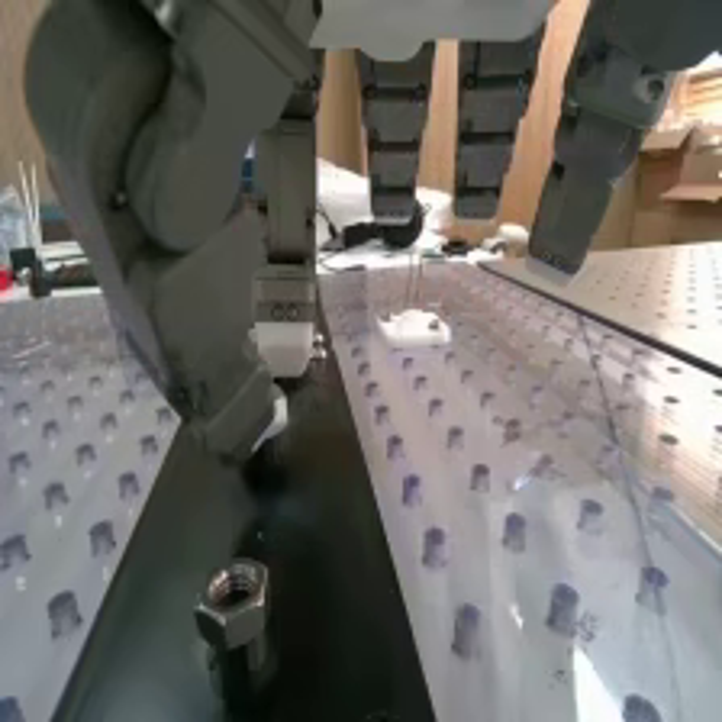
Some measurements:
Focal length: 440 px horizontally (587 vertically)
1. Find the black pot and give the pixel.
Not in the image
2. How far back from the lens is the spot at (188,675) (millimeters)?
86 mm
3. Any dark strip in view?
Yes
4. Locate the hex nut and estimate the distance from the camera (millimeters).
(240,610), 80 mm
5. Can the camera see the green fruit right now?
No
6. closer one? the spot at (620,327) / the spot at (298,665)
The spot at (298,665)
